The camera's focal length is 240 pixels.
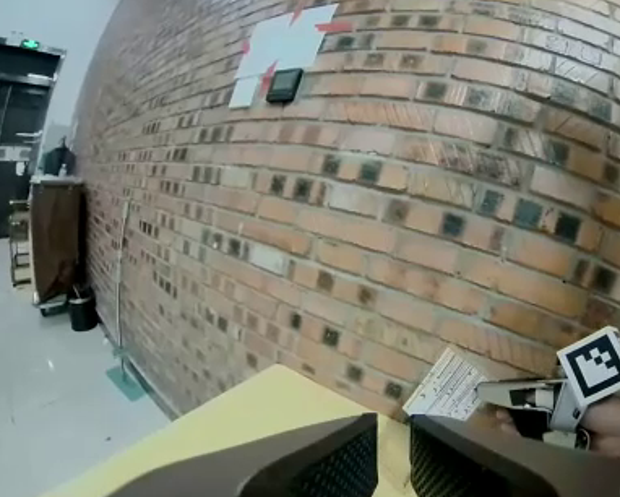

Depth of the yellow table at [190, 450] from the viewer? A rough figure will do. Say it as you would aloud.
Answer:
three hundred twenty-nine millimetres
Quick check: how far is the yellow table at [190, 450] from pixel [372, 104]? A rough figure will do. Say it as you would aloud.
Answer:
seven hundred twenty millimetres
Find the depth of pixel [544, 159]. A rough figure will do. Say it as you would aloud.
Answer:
two hundred ninety-two millimetres
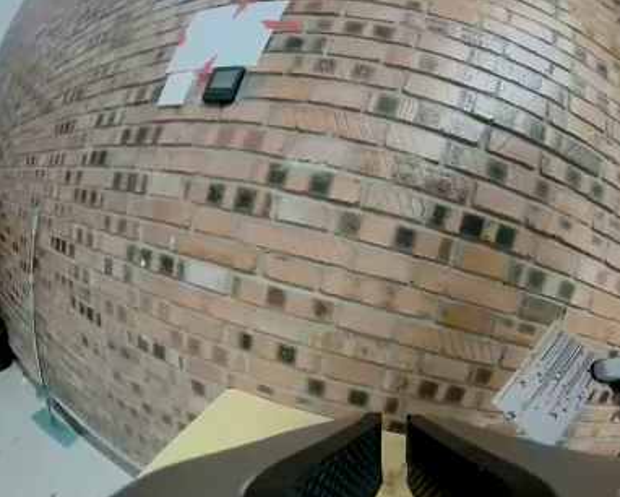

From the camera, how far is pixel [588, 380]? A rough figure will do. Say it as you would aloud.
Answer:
one hundred twenty-eight millimetres
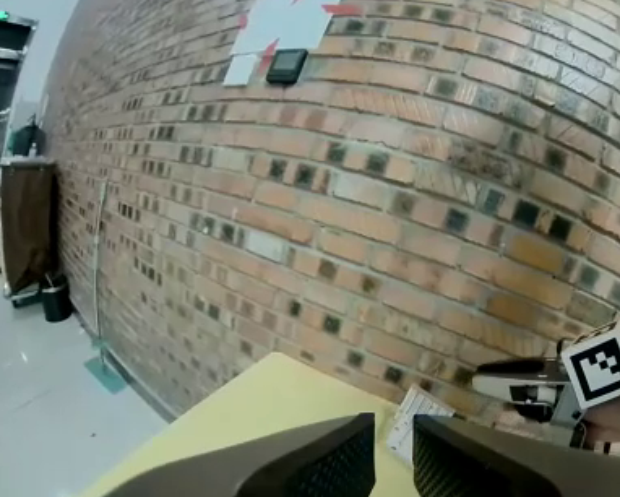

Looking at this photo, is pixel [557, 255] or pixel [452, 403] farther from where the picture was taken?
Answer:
pixel [452, 403]
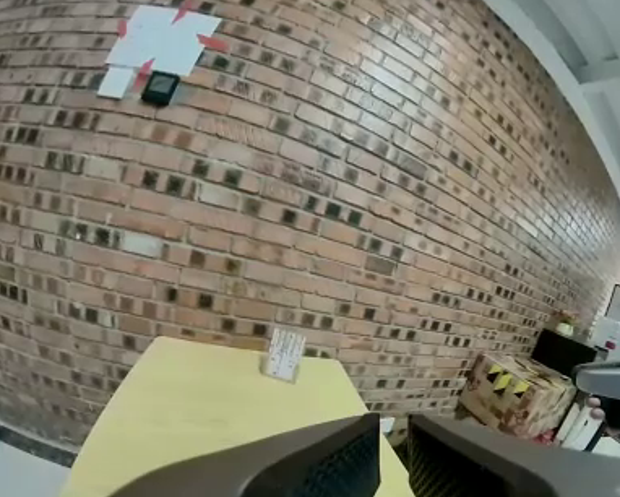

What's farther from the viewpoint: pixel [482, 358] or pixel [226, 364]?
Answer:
pixel [482, 358]
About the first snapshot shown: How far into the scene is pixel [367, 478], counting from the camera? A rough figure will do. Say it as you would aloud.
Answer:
seventy-two millimetres
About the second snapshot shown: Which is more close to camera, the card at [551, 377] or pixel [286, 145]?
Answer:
the card at [551, 377]
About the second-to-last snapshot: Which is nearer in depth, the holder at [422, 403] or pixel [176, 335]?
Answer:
the holder at [422, 403]
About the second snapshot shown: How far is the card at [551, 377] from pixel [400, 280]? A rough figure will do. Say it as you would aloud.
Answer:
three hundred ten millimetres
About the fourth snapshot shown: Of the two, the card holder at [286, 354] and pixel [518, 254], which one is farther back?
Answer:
pixel [518, 254]
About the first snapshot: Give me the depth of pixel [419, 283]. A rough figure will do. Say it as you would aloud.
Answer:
four hundred eighteen millimetres
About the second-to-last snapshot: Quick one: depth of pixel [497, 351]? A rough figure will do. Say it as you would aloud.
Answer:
three hundred sixty-five millimetres
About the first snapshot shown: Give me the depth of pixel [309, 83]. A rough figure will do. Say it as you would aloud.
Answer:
five hundred seventy-three millimetres
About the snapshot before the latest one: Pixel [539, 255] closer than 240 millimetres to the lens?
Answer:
no
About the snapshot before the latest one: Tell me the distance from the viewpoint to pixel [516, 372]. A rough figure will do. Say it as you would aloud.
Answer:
one hundred ninety-four millimetres
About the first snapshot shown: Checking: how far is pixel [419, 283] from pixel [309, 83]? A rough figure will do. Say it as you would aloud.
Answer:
five hundred thirty-three millimetres
